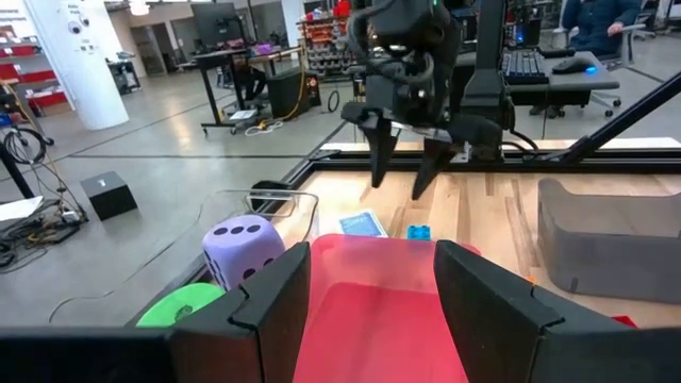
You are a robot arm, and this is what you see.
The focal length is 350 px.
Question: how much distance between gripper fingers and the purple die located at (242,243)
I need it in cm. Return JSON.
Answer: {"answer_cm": 31.7}

